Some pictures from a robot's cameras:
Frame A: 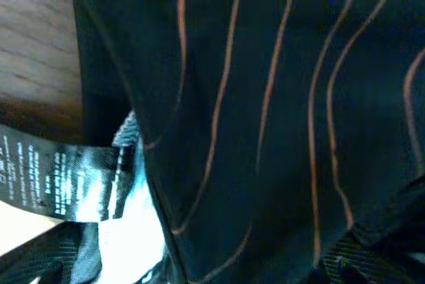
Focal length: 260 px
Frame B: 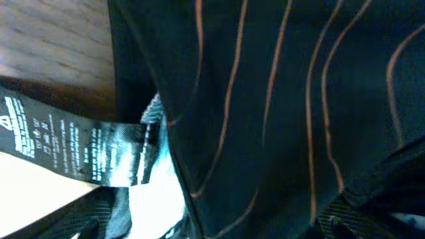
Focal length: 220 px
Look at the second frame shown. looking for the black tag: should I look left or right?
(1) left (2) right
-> (1) left
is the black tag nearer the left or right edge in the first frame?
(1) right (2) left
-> (2) left
